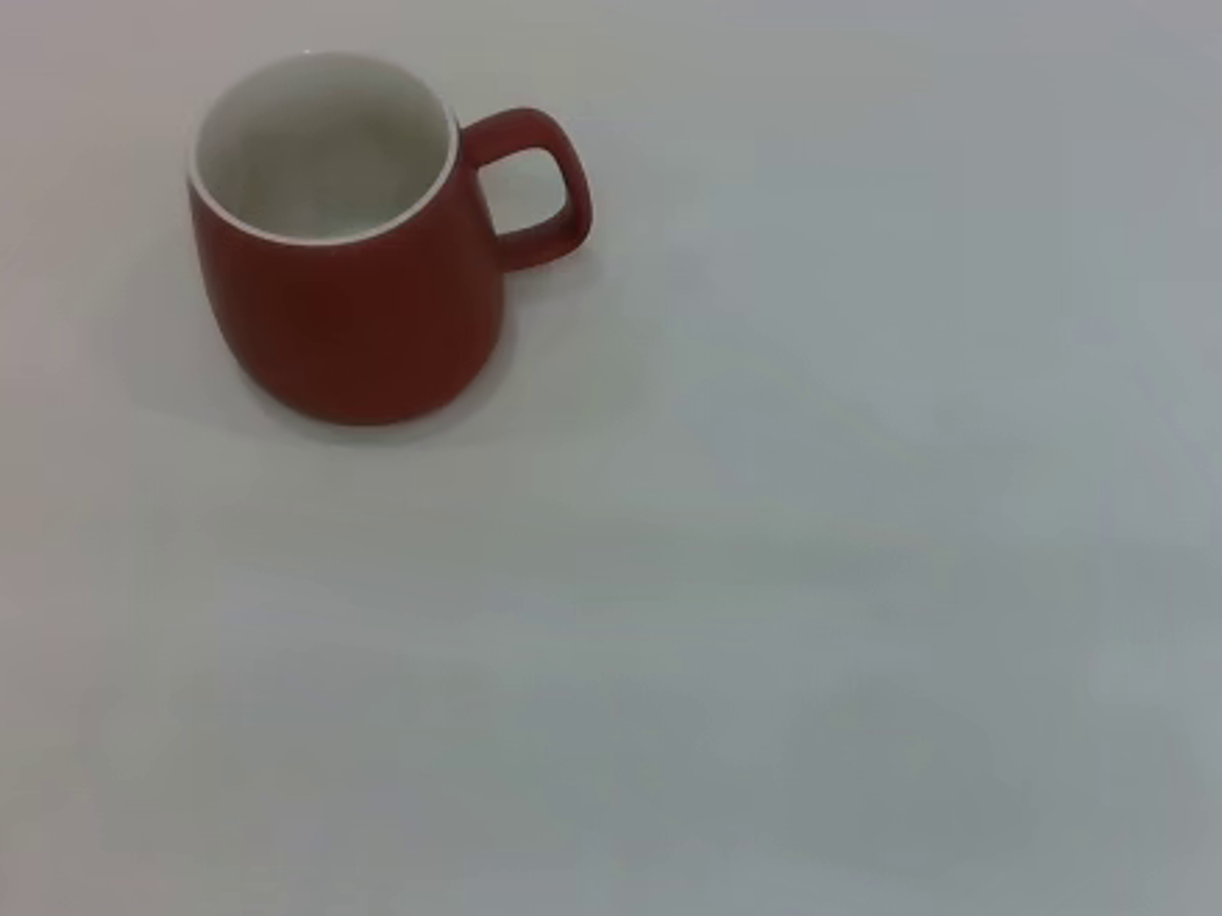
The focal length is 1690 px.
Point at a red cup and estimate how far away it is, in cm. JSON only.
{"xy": [354, 260], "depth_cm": 49.3}
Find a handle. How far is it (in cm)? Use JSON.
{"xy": [505, 135], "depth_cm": 54.3}
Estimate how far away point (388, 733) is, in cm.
50.2
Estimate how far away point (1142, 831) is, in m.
0.489
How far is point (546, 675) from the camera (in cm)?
51.2
